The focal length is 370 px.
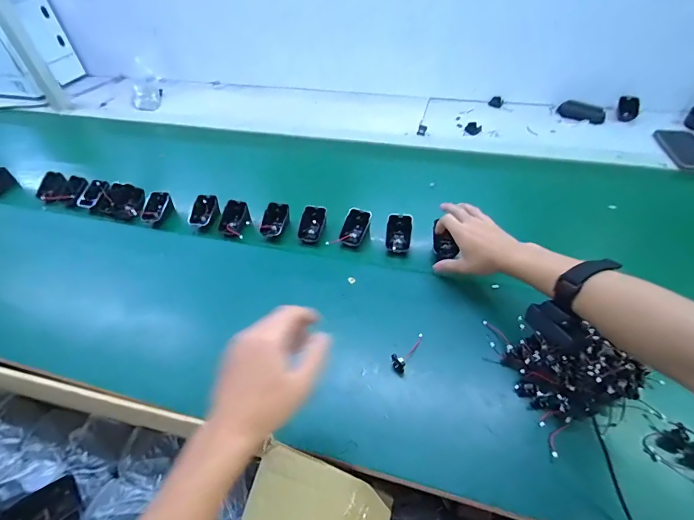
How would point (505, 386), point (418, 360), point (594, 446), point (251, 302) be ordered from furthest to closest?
point (251, 302)
point (418, 360)
point (505, 386)
point (594, 446)

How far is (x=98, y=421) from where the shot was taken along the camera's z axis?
1.573 ft

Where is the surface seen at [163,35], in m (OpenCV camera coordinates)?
(-0.636, -0.779, 1.268)

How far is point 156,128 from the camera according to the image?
4.161 ft

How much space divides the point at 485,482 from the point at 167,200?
731 millimetres

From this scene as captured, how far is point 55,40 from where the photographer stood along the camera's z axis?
124.3 centimetres

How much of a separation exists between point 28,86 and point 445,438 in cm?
161.1

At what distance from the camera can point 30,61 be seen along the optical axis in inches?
41.78

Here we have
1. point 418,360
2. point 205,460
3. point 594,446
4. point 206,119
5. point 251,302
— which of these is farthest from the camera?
point 206,119

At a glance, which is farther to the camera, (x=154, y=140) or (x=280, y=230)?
(x=154, y=140)

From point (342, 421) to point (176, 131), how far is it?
3.871 feet

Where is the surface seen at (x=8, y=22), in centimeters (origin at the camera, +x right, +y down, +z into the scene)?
(-92.7, -65.2, 100.1)

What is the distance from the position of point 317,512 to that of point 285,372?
0.584 ft

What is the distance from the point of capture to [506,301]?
55.3 cm

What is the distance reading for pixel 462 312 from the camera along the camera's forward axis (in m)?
0.55

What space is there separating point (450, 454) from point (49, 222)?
885 mm

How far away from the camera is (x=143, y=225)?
29.09 inches

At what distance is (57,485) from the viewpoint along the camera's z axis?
420 millimetres

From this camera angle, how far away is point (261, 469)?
359mm

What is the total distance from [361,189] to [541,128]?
1.735ft

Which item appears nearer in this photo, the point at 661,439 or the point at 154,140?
the point at 661,439

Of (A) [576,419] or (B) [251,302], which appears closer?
(A) [576,419]

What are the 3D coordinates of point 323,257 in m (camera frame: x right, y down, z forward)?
(-0.042, -0.004, 0.645)
